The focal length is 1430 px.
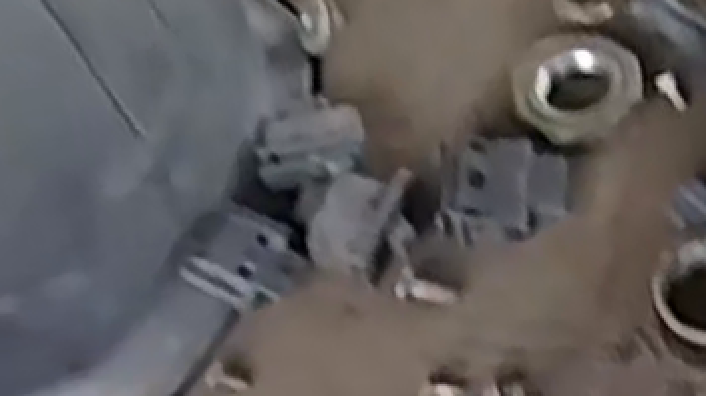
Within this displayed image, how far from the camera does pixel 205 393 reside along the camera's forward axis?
1.530 feet

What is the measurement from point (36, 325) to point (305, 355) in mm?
83

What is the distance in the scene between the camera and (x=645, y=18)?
0.498 m

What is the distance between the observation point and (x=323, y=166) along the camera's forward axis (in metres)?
0.490

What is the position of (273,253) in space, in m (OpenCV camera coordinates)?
(-0.025, 0.018, 0.470)

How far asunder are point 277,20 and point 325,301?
12.9cm

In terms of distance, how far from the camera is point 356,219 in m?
0.465

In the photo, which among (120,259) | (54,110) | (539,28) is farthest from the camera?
(539,28)

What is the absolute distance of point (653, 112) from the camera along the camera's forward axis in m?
0.482

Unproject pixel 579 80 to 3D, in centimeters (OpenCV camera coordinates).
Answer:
(7.9, -4.1, 49.3)

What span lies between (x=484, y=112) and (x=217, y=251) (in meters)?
0.104

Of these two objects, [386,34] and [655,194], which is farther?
[386,34]

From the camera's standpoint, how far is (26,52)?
399mm

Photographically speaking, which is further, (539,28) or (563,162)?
(539,28)

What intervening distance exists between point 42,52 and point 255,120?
0.395ft

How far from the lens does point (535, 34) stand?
20.53 inches

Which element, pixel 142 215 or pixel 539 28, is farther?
pixel 539 28

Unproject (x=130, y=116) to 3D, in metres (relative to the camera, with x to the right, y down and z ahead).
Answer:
(-0.067, -0.025, 0.443)

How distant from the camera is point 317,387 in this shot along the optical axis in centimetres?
45.7

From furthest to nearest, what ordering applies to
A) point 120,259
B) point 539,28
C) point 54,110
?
point 539,28, point 120,259, point 54,110

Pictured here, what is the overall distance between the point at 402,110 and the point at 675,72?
3.88 inches

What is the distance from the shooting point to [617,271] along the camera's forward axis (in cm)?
45.1

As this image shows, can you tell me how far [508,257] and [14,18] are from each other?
0.171 metres
